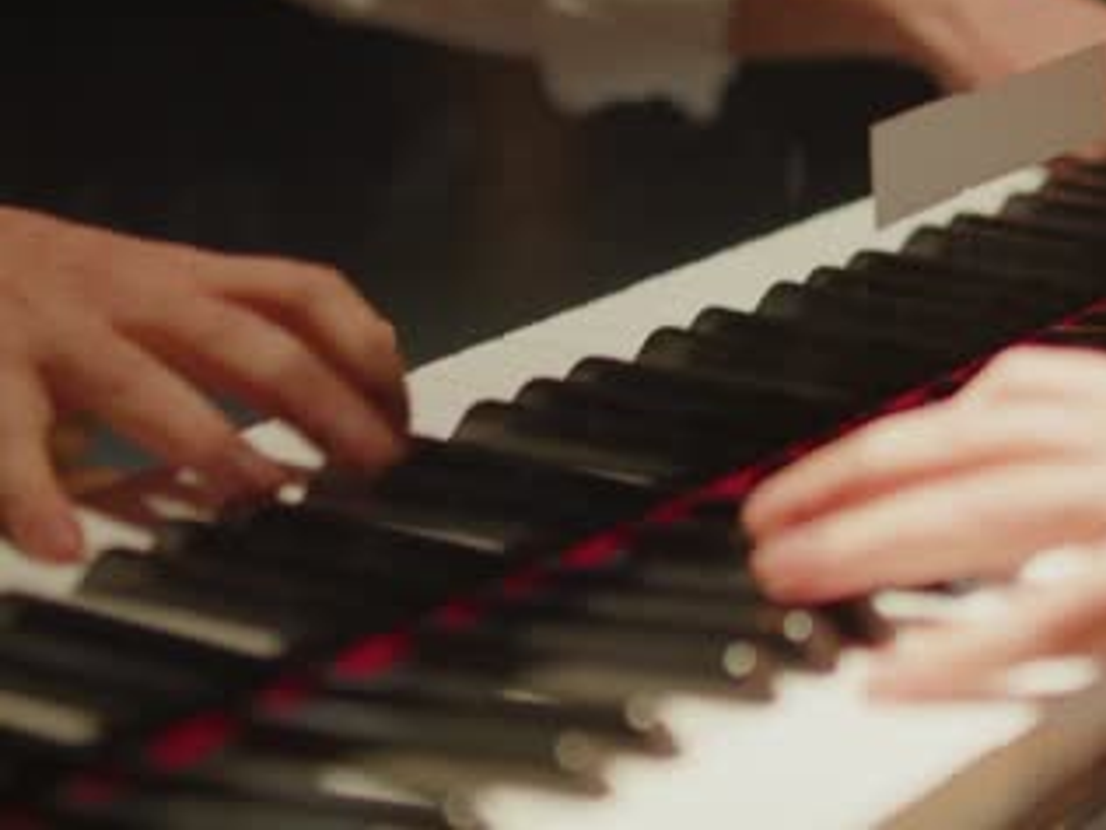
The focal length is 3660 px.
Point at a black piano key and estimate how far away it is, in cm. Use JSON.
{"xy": [432, 744], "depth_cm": 80.2}
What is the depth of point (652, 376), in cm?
98.0
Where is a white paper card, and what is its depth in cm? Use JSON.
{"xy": [988, 134], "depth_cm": 104.1}
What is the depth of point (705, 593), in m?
0.87
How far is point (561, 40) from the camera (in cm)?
98.8
